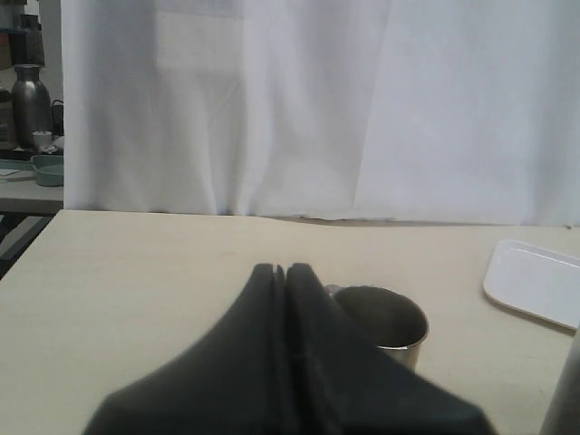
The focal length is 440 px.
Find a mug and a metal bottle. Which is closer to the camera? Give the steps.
Mug: at (387, 316), depth ≈ 40.9 cm
Metal bottle: at (31, 99), depth ≈ 99.6 cm
Depths: 40.9 < 99.6
Closer to the camera: mug
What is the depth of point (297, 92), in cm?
64.8
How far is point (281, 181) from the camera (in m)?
0.702
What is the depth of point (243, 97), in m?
0.651
